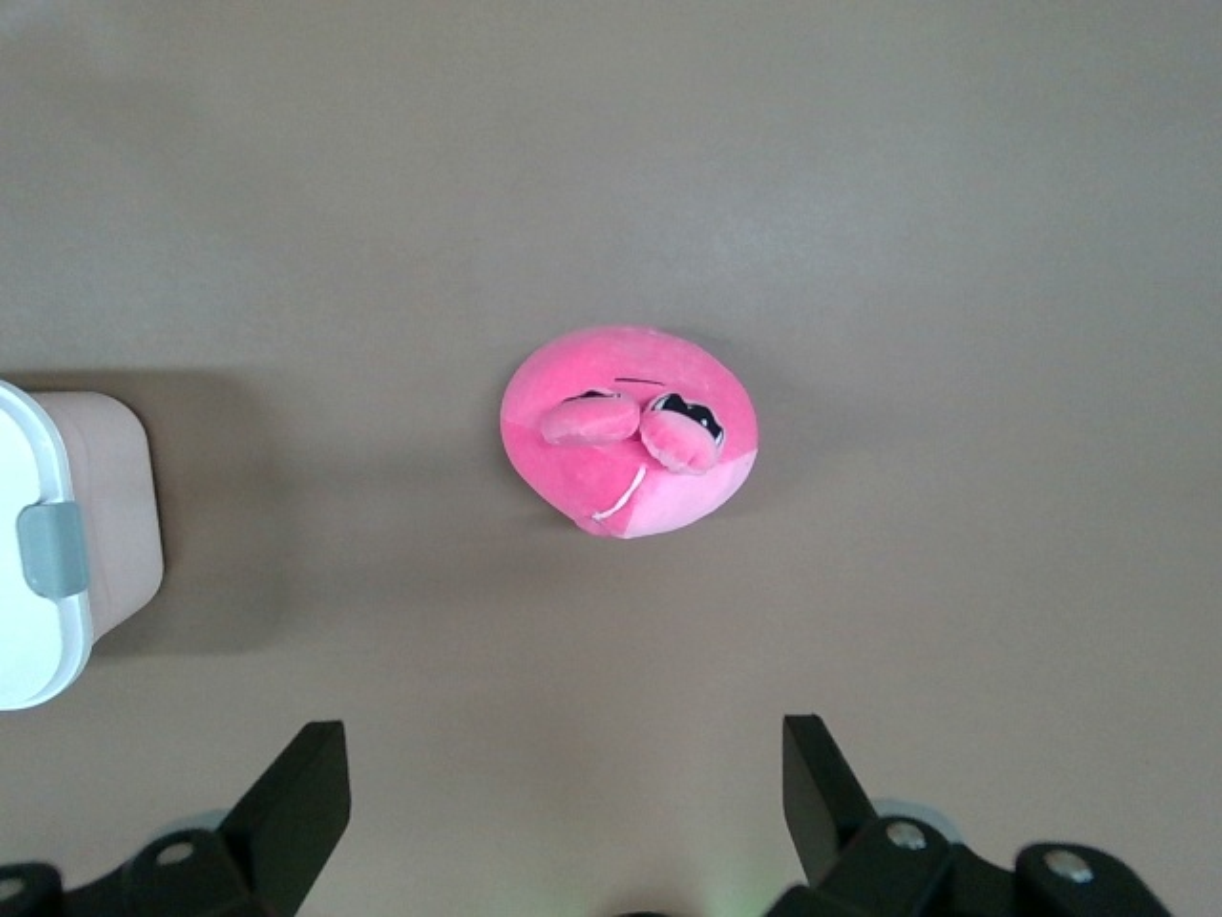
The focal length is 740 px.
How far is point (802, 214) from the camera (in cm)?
59.6
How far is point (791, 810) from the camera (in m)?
0.152
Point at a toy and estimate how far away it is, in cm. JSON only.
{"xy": [631, 430], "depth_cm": 45.0}
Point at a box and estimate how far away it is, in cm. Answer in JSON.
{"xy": [58, 554], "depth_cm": 50.0}
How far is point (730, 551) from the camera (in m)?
0.646
